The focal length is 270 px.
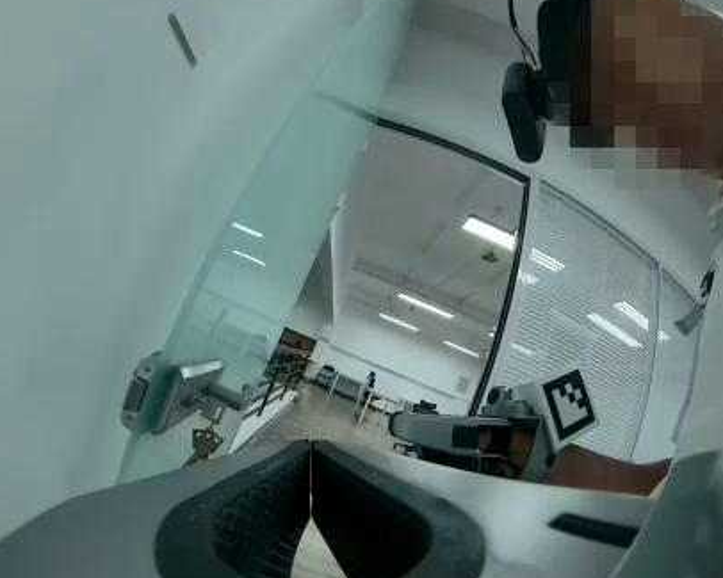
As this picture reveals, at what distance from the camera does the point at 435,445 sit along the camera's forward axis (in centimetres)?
20.9

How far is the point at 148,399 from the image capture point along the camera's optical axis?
6.91 inches

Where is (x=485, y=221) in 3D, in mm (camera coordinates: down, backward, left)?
(-673, -2629, -1233)

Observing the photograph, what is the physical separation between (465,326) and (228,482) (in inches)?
212.81

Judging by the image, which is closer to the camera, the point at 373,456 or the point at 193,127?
the point at 373,456

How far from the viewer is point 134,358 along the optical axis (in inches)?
14.58

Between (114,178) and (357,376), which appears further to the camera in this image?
(357,376)

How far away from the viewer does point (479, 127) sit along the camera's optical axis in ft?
4.495

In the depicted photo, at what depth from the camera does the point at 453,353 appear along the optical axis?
16.854ft

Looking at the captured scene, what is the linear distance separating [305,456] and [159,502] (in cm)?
6.2

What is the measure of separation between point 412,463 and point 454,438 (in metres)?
0.157

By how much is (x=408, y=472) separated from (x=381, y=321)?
5.119 meters

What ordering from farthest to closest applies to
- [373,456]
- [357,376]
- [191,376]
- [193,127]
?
[357,376] → [193,127] → [191,376] → [373,456]

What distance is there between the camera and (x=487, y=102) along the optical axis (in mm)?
1424

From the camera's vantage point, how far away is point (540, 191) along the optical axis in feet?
4.413

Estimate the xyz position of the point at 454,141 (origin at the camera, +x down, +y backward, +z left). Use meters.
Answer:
(-0.766, -1.332, -0.503)

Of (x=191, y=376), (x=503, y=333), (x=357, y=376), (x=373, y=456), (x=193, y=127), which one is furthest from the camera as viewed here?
(x=357, y=376)

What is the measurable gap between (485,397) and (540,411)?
97.4cm

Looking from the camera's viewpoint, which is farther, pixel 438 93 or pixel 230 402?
pixel 438 93

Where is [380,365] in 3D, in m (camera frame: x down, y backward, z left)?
(1.451, -5.041, -0.380)

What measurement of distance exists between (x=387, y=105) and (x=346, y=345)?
14.099 ft

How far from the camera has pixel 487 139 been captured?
4.454 ft

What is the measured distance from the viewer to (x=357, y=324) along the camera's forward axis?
16.835 ft
